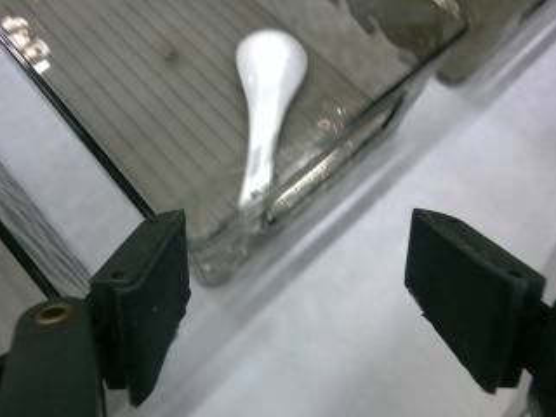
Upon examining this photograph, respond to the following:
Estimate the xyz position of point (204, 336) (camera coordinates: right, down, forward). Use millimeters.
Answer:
(-35, 60, 175)

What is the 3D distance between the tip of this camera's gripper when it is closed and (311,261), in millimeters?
83

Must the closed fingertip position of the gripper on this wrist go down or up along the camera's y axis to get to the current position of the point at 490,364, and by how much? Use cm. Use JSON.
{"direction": "down", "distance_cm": 2.3}

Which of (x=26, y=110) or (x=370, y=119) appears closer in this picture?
(x=370, y=119)

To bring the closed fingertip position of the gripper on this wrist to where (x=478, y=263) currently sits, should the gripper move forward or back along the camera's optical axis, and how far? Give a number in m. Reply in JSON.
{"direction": "back", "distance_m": 0.040}

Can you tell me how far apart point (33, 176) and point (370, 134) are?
0.178 metres

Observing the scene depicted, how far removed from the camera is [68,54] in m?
0.229

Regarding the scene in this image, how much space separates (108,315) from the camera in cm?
6.5

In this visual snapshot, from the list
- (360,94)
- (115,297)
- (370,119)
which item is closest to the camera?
(115,297)

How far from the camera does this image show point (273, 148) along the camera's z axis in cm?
20.7

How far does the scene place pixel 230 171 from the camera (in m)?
0.206

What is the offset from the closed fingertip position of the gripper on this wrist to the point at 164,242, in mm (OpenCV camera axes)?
(-32, 1, -33)

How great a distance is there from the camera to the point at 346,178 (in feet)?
0.695

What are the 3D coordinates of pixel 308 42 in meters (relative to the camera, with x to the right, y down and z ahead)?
(0.019, -0.107, 0.242)

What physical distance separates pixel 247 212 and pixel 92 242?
10.8cm

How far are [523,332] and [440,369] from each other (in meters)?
0.126

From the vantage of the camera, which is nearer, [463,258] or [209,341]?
[463,258]

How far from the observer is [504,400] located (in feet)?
0.574

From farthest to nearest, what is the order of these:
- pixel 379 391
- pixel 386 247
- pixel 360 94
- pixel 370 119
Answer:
pixel 360 94, pixel 386 247, pixel 379 391, pixel 370 119

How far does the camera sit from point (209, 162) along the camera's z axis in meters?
0.208

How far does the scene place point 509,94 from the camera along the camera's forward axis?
244mm

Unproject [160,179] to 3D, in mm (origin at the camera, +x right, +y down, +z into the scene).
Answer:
(-63, -15, 201)

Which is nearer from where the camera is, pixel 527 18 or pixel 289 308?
pixel 289 308

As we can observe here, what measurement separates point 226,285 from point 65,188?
0.102 m

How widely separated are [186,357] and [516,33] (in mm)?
292

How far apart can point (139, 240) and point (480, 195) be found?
19.7cm

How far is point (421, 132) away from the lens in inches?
8.96
